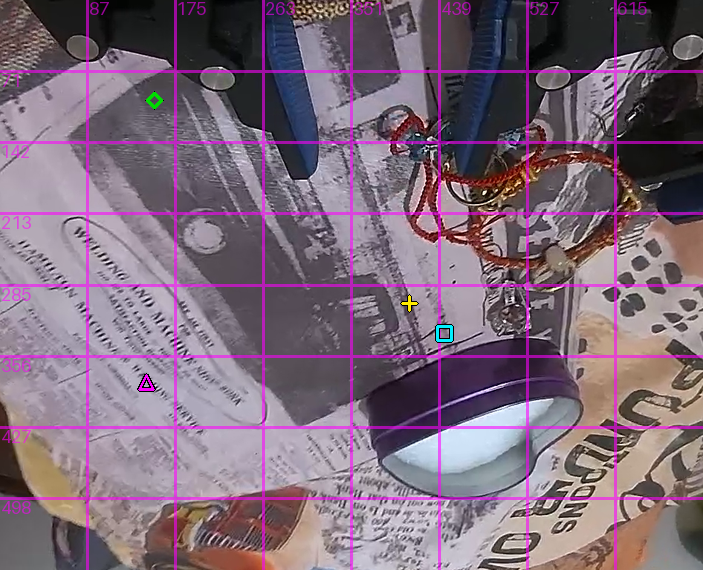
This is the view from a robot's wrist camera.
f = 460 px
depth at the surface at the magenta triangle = 18.8 cm.
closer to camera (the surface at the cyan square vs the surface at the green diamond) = The surface at the green diamond.
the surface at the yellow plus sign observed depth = 16.9 cm.
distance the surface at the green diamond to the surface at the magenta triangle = 13.0 cm.
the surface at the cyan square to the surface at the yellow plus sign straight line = 3.0 cm.
